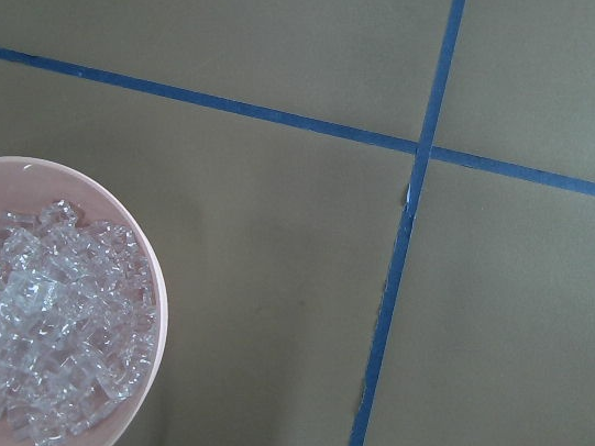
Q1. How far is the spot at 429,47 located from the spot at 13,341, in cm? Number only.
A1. 38.1

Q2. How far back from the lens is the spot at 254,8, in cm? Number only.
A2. 42.5

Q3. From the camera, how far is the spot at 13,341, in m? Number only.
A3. 0.345

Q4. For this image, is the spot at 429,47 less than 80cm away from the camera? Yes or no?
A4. Yes.

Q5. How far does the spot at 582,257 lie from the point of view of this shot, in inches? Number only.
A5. 15.1

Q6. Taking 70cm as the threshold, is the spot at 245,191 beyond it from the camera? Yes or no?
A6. No.

